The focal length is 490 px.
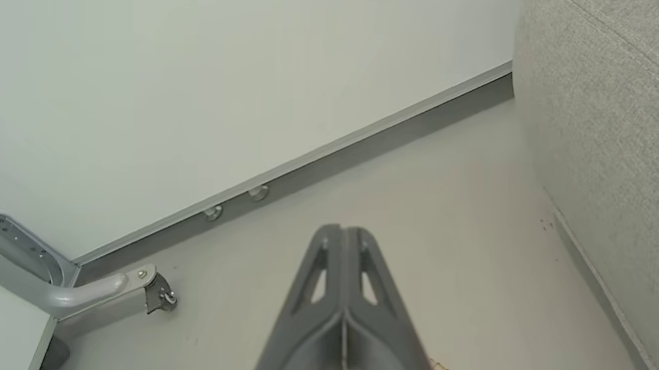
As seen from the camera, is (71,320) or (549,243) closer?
(549,243)

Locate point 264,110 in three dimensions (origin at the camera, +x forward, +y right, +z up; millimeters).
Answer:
(785, -103, 117)

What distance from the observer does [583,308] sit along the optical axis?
20.51 inches

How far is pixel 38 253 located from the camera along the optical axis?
93.9 cm

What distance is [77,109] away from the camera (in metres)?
0.771

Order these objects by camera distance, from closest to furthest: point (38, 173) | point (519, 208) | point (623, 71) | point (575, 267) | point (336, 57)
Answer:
point (623, 71) → point (575, 267) → point (519, 208) → point (336, 57) → point (38, 173)

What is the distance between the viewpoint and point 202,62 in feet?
2.408

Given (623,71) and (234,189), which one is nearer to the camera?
(623,71)

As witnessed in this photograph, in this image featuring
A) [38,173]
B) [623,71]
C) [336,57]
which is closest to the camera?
[623,71]

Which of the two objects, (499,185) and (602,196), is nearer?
(602,196)

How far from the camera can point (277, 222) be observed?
35.02 inches

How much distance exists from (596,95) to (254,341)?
573 millimetres

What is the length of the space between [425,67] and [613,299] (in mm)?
475

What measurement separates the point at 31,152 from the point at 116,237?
219 mm

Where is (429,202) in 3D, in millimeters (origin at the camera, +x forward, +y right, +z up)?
(745, 153, -27)

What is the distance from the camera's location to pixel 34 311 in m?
0.833

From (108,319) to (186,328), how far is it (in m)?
0.217

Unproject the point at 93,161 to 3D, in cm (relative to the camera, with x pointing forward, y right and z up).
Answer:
(83.0, -40.0, 4.1)

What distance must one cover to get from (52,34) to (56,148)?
7.79 inches

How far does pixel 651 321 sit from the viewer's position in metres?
0.291

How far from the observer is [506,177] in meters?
0.708

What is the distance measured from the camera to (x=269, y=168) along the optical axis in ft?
2.803

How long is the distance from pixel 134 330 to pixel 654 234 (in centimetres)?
84.4
